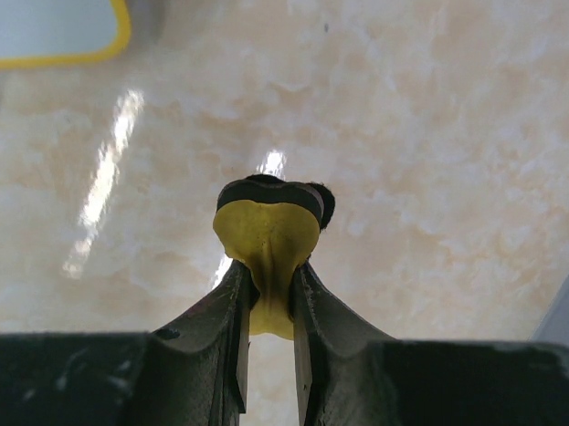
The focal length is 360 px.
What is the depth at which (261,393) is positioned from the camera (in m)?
0.28

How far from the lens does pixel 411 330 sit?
0.29 meters

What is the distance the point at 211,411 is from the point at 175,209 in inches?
6.97

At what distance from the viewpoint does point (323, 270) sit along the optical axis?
258 millimetres

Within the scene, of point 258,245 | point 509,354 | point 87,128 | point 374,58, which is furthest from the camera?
point 374,58

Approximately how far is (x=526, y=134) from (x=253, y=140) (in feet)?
0.67

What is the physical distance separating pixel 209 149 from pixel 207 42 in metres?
0.06

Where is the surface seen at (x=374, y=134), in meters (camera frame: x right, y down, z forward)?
(0.060, -0.053, 0.240)

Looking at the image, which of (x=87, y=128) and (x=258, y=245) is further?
(x=87, y=128)

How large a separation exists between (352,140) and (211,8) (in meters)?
0.12

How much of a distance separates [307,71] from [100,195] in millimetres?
146

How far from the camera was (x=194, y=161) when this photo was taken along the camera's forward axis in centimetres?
22.0

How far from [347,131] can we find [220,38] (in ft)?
0.32

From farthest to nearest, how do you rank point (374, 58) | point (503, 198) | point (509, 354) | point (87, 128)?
point (503, 198), point (374, 58), point (87, 128), point (509, 354)

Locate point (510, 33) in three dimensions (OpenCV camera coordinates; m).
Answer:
(0.153, -0.122, 0.241)

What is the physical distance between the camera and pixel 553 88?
0.851 feet

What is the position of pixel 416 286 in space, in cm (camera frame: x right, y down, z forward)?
(10.4, 5.8, 28.0)

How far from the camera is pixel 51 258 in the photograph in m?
0.22

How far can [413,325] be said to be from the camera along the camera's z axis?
0.948ft

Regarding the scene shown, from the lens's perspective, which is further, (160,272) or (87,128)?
(160,272)

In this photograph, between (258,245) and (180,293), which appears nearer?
(258,245)

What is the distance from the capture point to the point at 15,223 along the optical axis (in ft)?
0.68

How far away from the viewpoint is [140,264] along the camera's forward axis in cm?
22.9
